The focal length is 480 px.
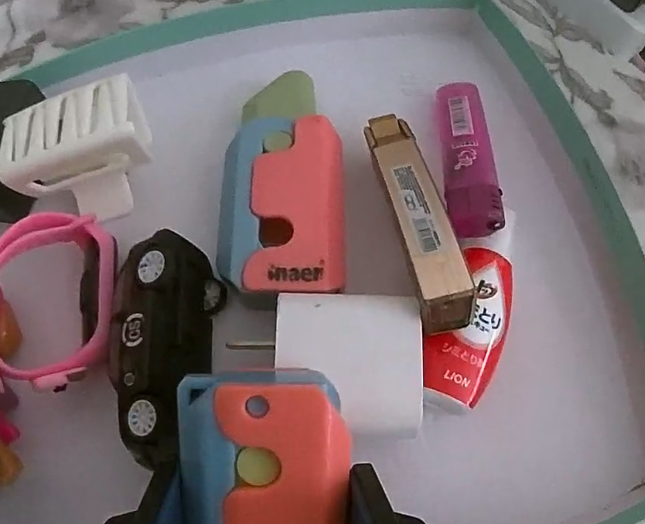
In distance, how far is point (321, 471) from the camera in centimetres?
9.7

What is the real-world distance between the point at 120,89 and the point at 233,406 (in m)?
0.110

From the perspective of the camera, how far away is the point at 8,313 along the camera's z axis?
140 mm

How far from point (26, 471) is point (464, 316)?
0.509 feet

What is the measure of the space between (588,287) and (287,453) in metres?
0.137

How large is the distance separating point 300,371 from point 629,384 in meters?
0.130

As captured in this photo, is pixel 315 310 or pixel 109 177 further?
pixel 109 177

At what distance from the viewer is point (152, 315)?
0.407 feet

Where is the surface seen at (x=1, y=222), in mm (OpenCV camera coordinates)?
(-134, -23, 170)

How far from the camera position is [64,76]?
183 mm

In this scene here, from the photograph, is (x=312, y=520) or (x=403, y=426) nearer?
(x=312, y=520)

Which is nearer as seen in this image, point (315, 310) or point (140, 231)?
point (315, 310)

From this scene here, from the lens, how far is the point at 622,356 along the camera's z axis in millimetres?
155

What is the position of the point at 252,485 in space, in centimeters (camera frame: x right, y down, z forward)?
(-1.5, 5.0, 9.7)

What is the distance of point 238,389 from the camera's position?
0.101m

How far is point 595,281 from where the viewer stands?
168 millimetres

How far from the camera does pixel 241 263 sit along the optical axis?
5.68 inches

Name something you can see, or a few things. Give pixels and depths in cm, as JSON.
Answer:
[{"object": "coral-and-blue toy cutter", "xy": [271, 502], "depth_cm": 9.5}]
